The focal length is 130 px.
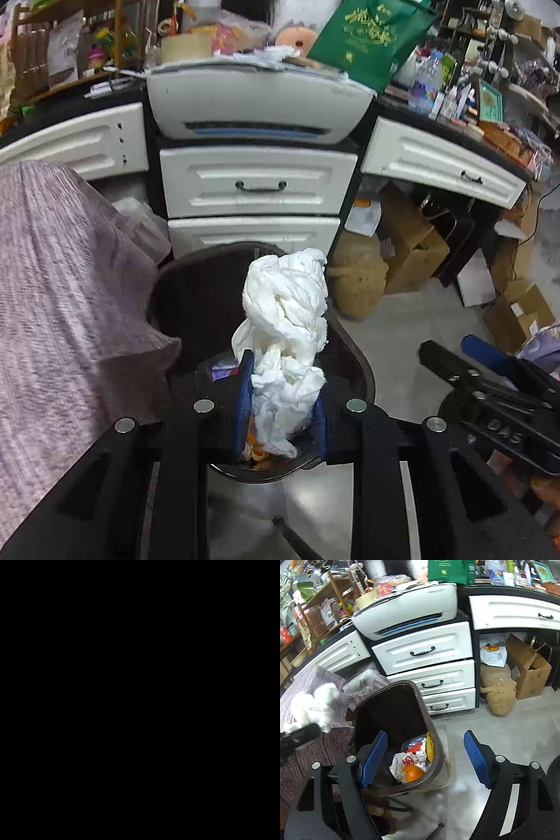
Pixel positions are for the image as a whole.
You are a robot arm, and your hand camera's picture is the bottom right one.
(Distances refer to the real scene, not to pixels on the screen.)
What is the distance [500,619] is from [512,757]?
2.303 ft

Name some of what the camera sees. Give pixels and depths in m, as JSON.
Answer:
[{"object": "printer", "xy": [409, 611], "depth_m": 0.385}, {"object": "grey floor", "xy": [512, 736], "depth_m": 0.636}, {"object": "tan plush toy", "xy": [499, 693], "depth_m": 0.644}, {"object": "crumpled wrapper", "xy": [404, 762], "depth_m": 0.404}]

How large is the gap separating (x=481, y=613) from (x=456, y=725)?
661mm

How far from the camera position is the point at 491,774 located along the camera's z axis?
61 mm

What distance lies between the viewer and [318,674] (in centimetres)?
28.0

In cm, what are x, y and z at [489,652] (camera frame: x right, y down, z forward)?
(40.1, -28.0, 66.5)

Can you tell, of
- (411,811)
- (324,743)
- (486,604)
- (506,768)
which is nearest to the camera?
(506,768)

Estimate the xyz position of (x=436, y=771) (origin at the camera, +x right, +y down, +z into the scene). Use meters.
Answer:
(0.027, 0.122, 0.201)

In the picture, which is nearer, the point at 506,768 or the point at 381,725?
the point at 506,768

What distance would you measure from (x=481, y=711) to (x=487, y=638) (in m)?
0.491

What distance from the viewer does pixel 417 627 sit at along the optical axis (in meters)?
0.468

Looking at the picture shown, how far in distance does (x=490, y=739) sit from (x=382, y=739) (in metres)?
0.757

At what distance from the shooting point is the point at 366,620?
0.409 meters

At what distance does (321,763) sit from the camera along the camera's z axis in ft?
0.614

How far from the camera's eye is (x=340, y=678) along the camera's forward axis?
370 mm

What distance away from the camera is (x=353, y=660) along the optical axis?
0.578 meters

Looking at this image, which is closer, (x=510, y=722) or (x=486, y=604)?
(x=486, y=604)

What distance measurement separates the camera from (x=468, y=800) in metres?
0.503
